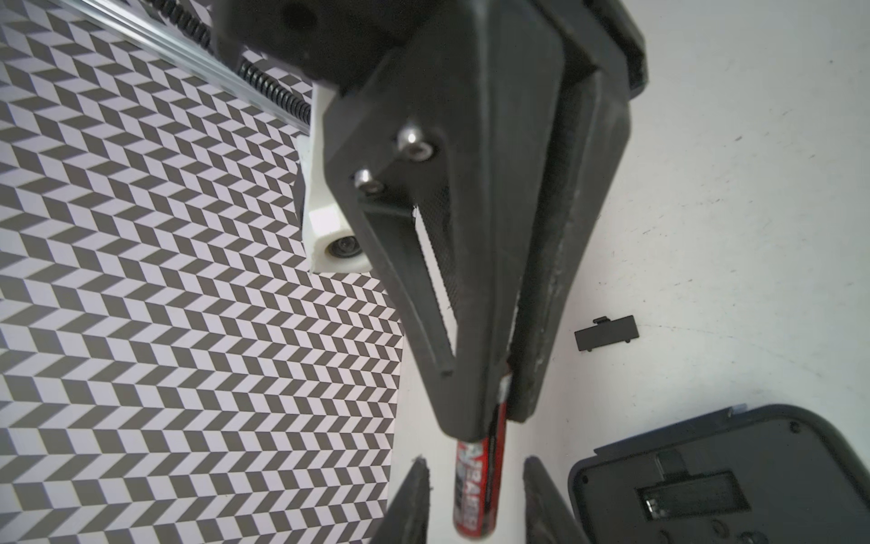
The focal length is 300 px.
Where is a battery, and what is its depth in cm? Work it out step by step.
Pixel: (472, 490)
Edges: (457, 452), (503, 457)
Span in the image = √((503 - 457)² + (457 - 452)²) = 46 px
Actual span ≈ 1.3 cm
Distance = focal length · actual span / span in the image = 300 · 1.3 / 46 = 8.5 cm
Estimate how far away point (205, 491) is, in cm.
41.5
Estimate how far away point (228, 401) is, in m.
0.449
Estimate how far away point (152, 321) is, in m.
0.415
